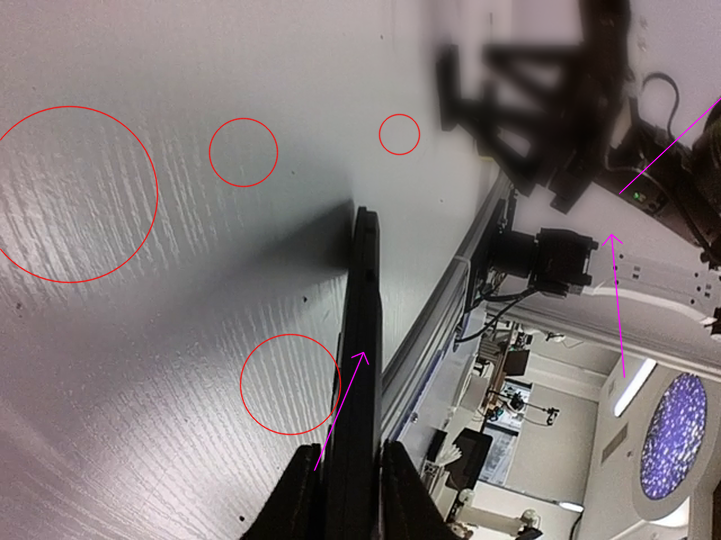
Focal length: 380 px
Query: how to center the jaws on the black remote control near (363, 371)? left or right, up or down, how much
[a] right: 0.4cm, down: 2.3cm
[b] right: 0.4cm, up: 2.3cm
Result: b
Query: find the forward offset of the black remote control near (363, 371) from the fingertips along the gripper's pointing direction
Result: 1.2cm.
